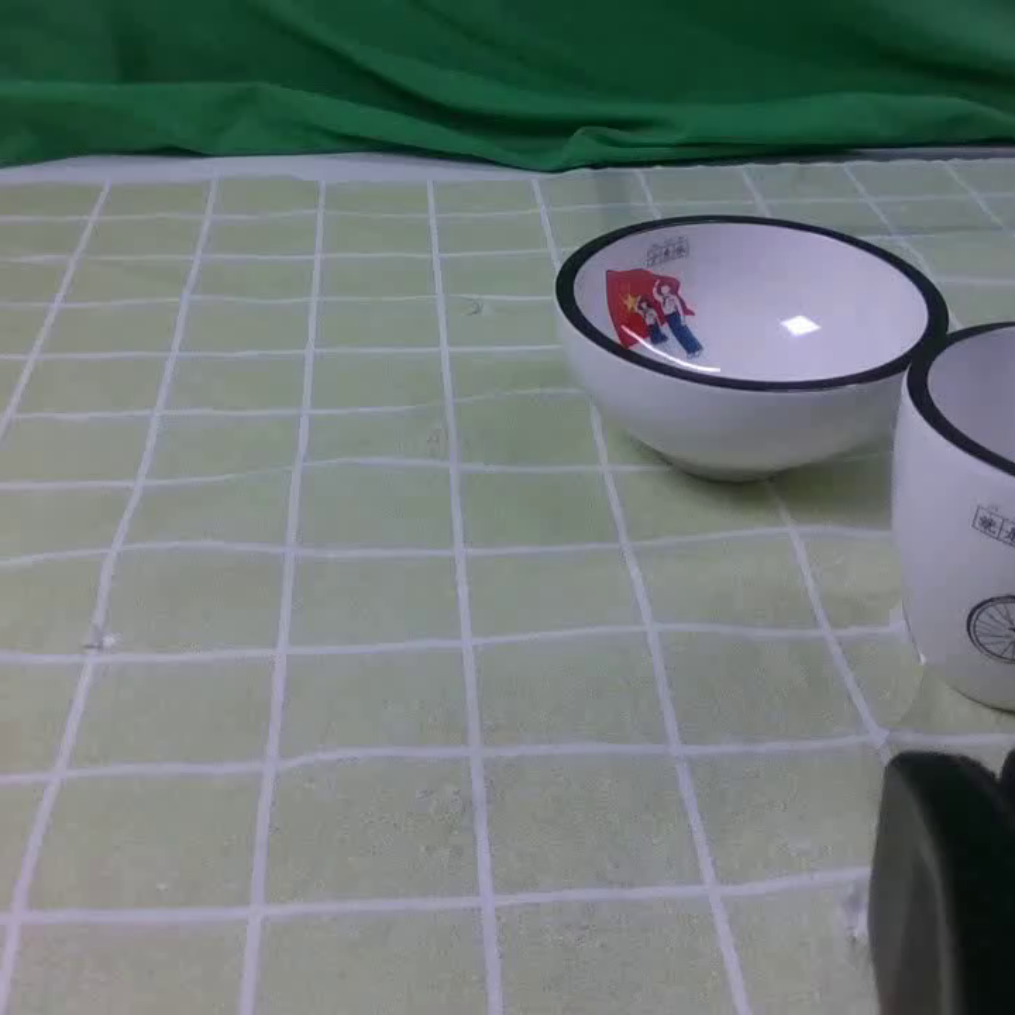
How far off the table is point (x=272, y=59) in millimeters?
35
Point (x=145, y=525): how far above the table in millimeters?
0
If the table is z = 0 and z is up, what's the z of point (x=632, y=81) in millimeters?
27
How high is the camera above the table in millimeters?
218
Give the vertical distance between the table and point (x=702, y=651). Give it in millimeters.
0
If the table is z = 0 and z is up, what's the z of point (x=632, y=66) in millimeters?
33
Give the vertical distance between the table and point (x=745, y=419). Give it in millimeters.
40
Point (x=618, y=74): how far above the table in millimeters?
30
